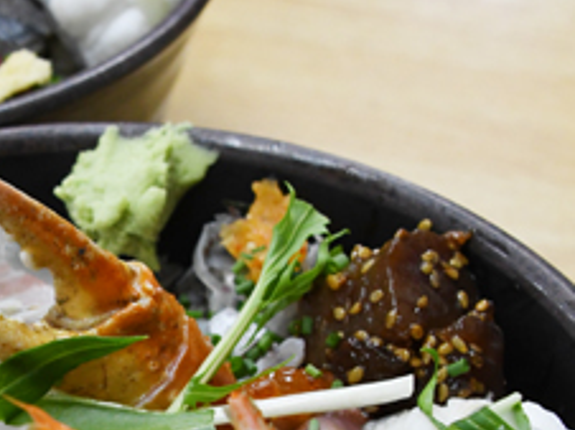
### I'm curious how wide the dark pickled topping at (408,316) is. Tell me briefly.
Probably around 3.6 centimetres.

